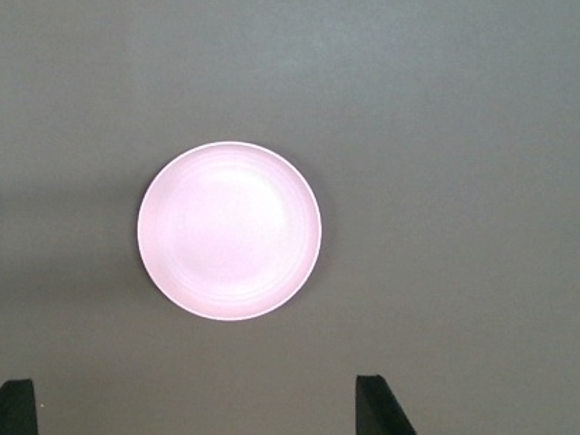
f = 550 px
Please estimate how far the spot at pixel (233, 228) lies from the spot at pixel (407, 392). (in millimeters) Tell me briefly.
286 mm
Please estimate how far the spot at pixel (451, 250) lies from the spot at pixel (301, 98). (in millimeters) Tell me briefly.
241 mm
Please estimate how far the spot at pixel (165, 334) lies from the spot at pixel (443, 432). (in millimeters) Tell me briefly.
351 mm
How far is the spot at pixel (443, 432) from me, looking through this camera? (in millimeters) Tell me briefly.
680 mm or so.
